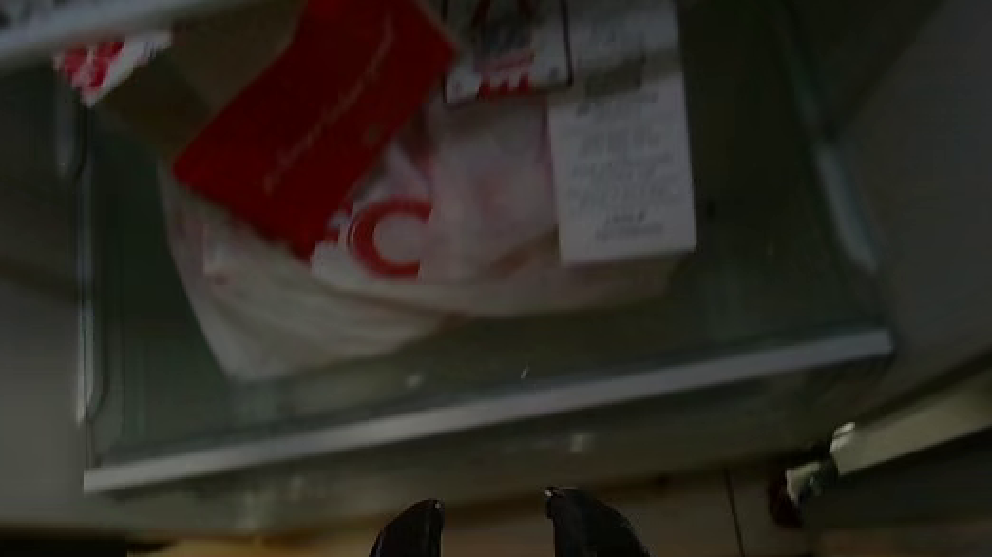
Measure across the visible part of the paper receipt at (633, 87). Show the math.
Actual size ≈ 3.5 cm
Opposite edges: (556, 95), (681, 83)
Size in pixels = sqrt((681 - 556)^2 + (95 - 83)^2) = 126 px
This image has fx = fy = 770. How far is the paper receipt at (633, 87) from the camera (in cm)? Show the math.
Distance from the camera = focal length * actual size / size in pixels = 770 * 3.5 / 126 = 21.4 cm
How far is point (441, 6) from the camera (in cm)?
22.5
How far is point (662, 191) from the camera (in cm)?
21.7
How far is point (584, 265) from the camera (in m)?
0.242
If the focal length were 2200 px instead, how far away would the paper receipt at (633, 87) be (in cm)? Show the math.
Distance from the camera = focal length * actual size / size in pixels = 2200 * 3.5 / 126 = 61.1 cm
